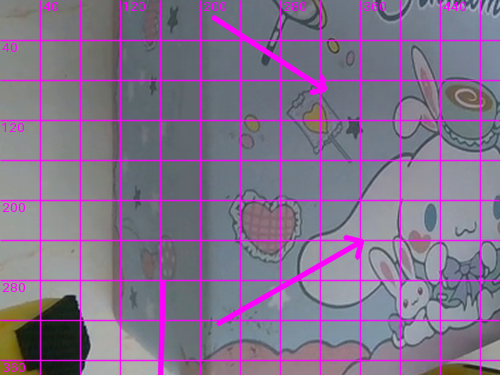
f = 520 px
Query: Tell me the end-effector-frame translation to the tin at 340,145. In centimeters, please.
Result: 0.1 to the right, 1.1 up, 4.9 forward
